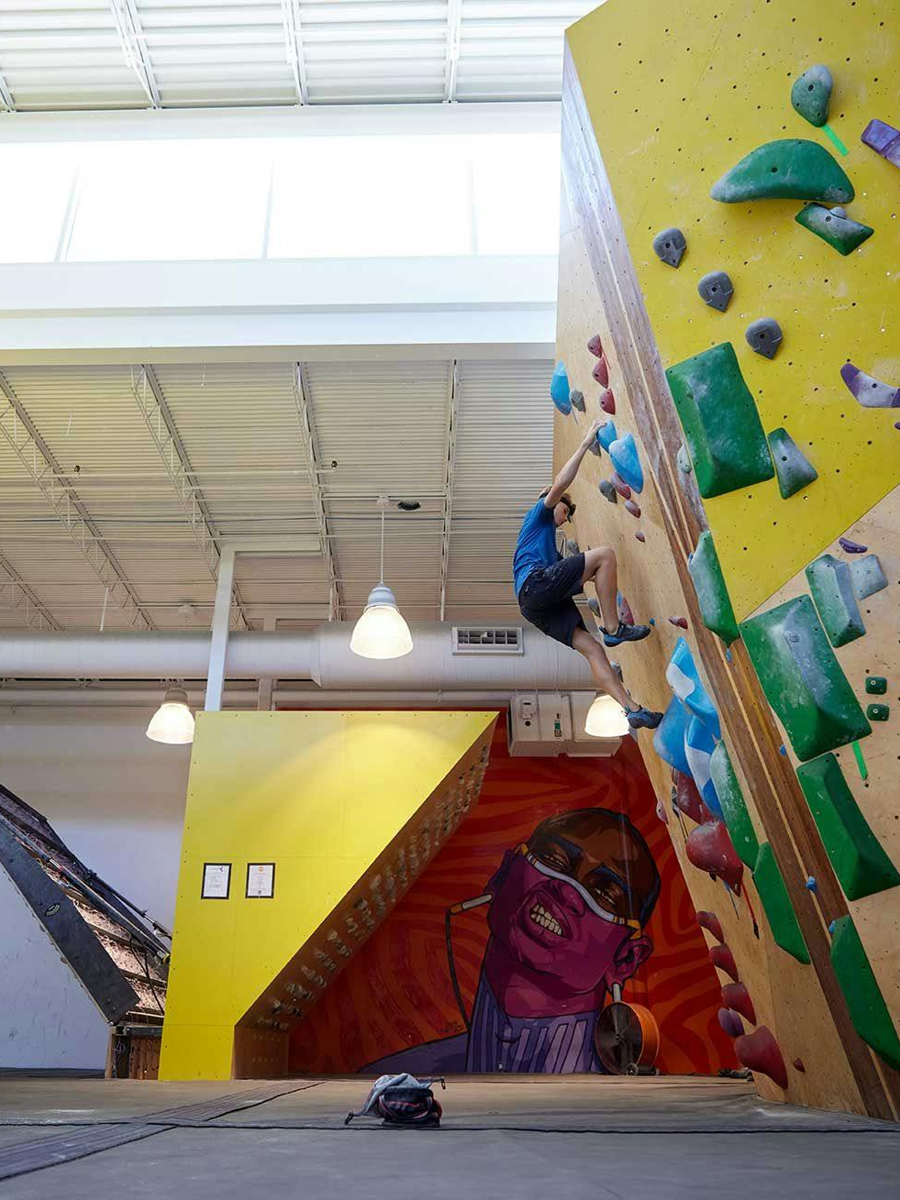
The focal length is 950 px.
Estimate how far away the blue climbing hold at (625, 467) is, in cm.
305.9
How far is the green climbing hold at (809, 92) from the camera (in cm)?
216.6
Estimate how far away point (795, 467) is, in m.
2.283
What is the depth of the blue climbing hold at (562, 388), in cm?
372.3
